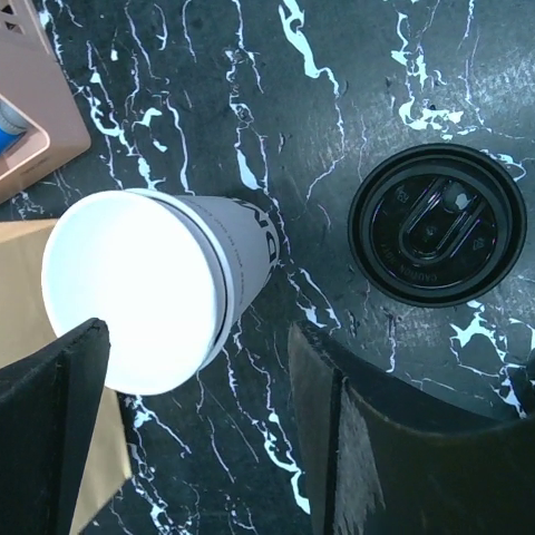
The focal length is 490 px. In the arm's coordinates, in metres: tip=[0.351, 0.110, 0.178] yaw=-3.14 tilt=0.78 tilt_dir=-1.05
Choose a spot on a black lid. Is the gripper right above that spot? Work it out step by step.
Black lid: at (437, 223)
Where the gripper would land: (323, 249)
Gap right in the picture ≈ 0.063 m
Gap up in the picture ≈ 0.021 m
Picture right, in the arm's axes = (cos(yaw), sin(yaw)) = (cos(-3.14), sin(-3.14)) = (-1.000, -0.002)
Picture up, in the arm's axes = (-sin(yaw), cos(yaw)) = (0.002, -1.000)
Move = gap right × picture right + gap up × picture up = 0.063 × (-1.000, -0.002) + 0.021 × (0.002, -1.000) = (-0.063, -0.021) m
New position = tip + move = (0.351, 0.110) + (-0.063, -0.021) = (0.288, 0.089) m
Distance to move = √((-0.063)² + (-0.021)²) = 0.066 m
Lined up (within 0.02 m)? 0.066 ≥ 0.02, so no
